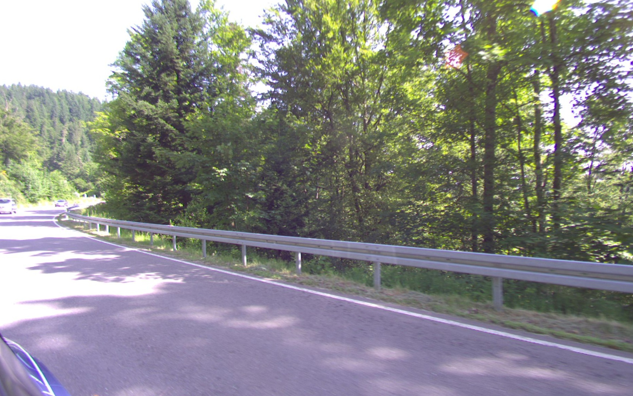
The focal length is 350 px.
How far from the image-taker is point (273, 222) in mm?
13297

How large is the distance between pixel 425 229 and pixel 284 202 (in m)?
5.76

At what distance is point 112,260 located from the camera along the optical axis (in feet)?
31.7

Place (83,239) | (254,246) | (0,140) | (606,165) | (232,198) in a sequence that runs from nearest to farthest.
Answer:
(606,165) < (254,246) < (232,198) < (83,239) < (0,140)

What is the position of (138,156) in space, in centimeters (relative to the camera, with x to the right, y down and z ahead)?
(-1205, -273, 2363)

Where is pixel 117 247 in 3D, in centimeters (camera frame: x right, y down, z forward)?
(-722, 173, 1266)

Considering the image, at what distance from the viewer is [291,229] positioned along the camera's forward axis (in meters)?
15.6

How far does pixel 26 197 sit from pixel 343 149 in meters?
83.0

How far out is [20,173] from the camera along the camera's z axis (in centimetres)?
7467

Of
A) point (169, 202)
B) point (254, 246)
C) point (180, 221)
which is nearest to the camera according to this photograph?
point (254, 246)

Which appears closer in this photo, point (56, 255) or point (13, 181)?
point (56, 255)

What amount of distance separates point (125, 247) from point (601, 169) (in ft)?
45.8

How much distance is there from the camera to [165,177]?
22437 millimetres

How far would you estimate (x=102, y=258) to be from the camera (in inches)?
394

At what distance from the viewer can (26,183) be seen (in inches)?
2891

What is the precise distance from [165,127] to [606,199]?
160ft

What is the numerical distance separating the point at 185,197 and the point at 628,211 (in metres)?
25.3

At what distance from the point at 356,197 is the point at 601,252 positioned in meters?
15.9

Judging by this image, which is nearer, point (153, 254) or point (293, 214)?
point (153, 254)

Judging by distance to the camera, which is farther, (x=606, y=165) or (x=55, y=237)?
(x=55, y=237)

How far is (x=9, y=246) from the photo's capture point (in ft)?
42.3

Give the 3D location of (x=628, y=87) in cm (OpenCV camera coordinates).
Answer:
(572, -196, 642)

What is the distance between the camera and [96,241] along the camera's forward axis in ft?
48.1
